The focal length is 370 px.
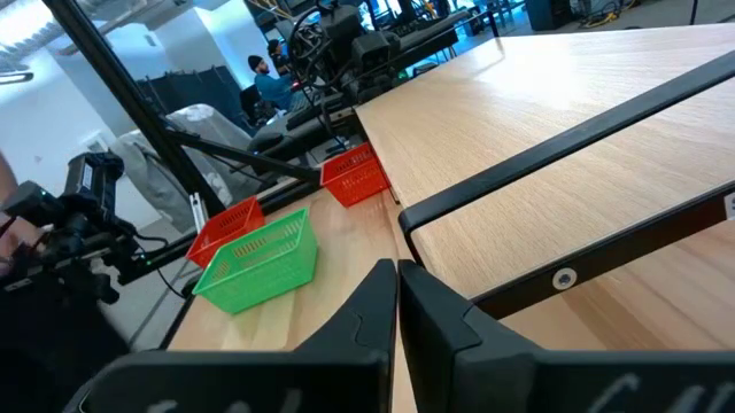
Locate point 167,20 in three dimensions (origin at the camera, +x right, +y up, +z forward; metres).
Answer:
(-2.016, 1.951, 3.805)

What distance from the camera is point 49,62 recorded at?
10.750ft

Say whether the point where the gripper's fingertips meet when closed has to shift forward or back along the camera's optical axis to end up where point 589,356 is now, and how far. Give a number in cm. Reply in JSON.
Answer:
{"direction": "back", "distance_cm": 7.4}

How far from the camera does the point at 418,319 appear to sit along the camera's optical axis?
0.079m

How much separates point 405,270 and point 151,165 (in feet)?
3.814

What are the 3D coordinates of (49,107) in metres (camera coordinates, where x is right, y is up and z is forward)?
(-2.795, 0.912, 3.297)

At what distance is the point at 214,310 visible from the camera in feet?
1.661

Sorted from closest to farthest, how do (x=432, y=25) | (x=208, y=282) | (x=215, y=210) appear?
1. (x=208, y=282)
2. (x=215, y=210)
3. (x=432, y=25)

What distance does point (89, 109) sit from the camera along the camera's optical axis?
136.12 inches

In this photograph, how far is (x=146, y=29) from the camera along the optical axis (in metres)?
3.797

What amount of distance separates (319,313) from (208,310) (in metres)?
0.211

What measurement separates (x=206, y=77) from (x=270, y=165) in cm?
344.1

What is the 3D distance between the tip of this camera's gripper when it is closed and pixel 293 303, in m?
0.345

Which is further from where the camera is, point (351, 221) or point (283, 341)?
point (351, 221)

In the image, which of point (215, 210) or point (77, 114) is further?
point (77, 114)

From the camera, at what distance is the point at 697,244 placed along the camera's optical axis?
0.843 ft

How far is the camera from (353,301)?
0.077 m

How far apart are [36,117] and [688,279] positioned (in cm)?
440.1

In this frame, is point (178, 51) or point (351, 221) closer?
point (351, 221)

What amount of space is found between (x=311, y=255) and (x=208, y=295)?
0.133 meters

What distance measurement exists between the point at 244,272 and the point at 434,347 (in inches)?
15.80

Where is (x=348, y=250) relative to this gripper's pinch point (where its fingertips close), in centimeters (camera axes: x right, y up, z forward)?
(-2.9, -3.5, 36.7)

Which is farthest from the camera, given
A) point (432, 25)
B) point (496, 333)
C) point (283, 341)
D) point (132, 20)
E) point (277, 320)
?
point (132, 20)

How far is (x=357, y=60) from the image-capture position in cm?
52.5

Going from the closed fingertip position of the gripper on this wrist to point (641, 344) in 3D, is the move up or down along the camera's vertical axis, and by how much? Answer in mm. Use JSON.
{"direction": "down", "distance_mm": 62}

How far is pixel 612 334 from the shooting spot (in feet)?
0.763

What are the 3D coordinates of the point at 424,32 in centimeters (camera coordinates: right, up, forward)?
(17.1, 49.1, 103.2)
